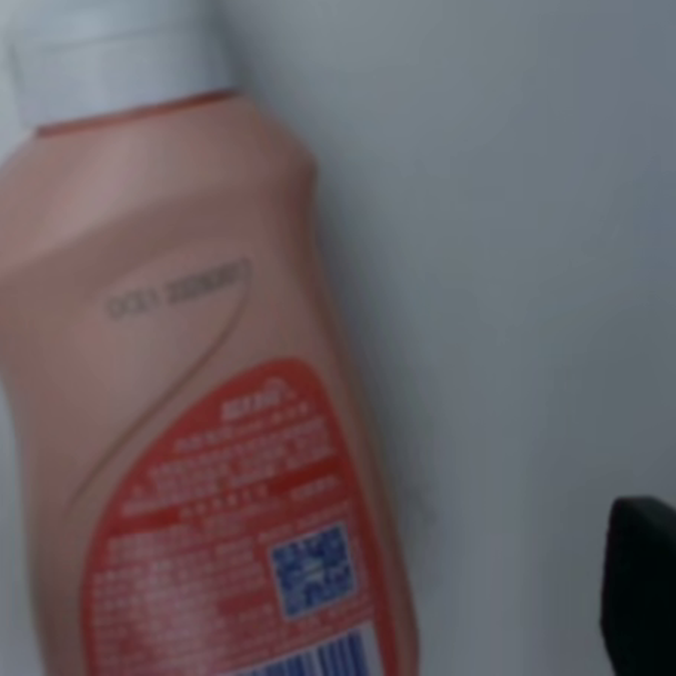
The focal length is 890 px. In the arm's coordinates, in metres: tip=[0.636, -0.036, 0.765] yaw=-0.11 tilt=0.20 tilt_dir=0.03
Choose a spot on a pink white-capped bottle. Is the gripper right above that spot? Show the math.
Pink white-capped bottle: pixel (180, 410)
Where the gripper would land: (284, 555)
Error right in the picture ~ -0.013 m
Error up in the picture ~ 0.022 m
Picture right, in the arm's axes = (cos(yaw), sin(yaw)) = (cos(-0.11), sin(-0.11)) = (0.994, -0.110)
Picture up, in the arm's axes = (-sin(yaw), cos(yaw)) = (0.110, 0.994)
Move = error right * picture right + error up * picture up = -0.013 * (0.994, -0.110) + 0.022 * (0.110, 0.994) = (-0.011, 0.023) m
Target = tip + move = (0.636, -0.036) + (-0.011, 0.023) = (0.625, -0.013) m
Distance to move = sqrt((-0.011)**2 + 0.023**2) = 0.025 m
Lined up (within 0.02 m)? 0.025 >= 0.02, so no
